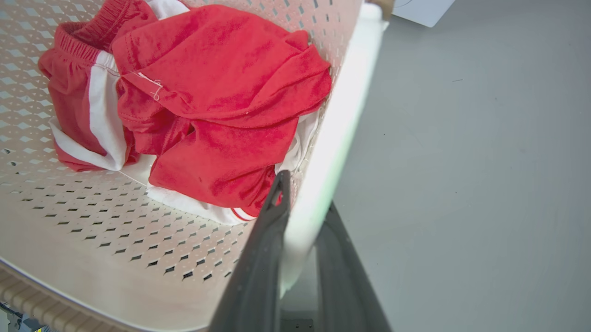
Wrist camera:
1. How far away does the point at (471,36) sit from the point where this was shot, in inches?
16.7
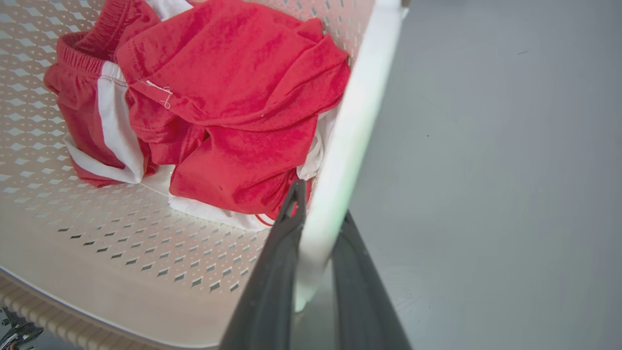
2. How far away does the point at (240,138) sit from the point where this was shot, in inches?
7.7
